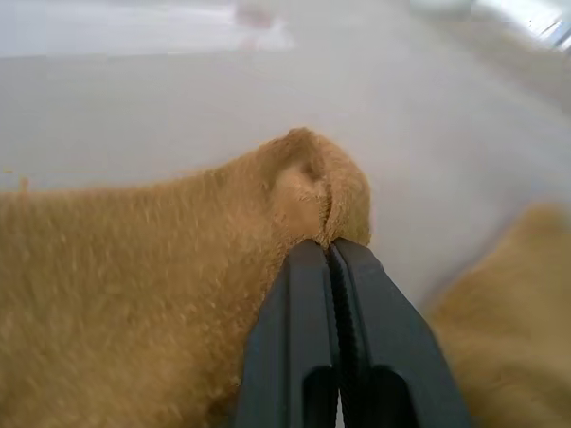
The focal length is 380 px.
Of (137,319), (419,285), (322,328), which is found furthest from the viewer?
(419,285)

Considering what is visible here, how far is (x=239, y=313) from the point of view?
3.54 inches

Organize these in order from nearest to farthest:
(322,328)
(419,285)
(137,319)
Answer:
(322,328) < (137,319) < (419,285)

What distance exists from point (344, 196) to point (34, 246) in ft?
0.247

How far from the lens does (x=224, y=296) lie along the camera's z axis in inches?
3.65

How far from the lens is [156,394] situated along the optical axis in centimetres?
7.3

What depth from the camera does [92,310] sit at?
82 mm

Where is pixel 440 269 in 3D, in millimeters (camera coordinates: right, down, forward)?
(53, 19, 127)

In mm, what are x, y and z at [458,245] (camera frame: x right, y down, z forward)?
(65, 12, 139)

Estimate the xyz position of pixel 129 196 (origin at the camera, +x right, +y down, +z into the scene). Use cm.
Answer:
(-4.5, -0.5, 10.8)

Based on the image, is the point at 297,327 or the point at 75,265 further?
the point at 75,265

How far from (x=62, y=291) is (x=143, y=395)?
3.0cm

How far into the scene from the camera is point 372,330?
6.2cm

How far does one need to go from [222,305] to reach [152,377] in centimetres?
2.2

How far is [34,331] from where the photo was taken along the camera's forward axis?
0.076m

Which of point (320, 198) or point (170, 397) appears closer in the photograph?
point (170, 397)

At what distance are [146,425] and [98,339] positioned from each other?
2.1cm

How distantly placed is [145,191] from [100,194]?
0.012 meters

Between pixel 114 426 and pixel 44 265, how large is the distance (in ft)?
0.129

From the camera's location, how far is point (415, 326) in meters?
0.065

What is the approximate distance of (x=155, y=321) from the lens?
0.276ft

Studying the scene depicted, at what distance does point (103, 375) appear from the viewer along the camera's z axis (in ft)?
0.242
